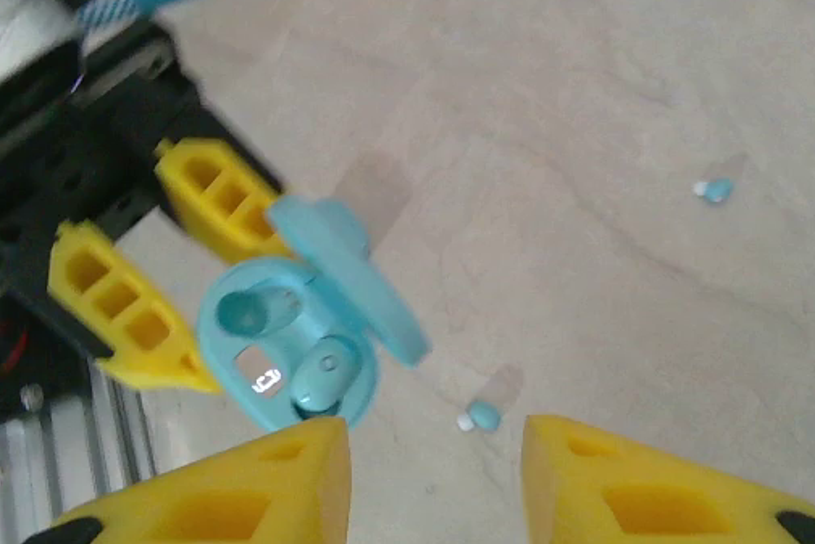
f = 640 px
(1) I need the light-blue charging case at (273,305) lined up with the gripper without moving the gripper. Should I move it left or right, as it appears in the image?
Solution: right
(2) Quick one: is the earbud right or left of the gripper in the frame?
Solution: left
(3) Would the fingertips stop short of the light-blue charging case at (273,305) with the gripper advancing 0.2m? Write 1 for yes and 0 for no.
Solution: 0
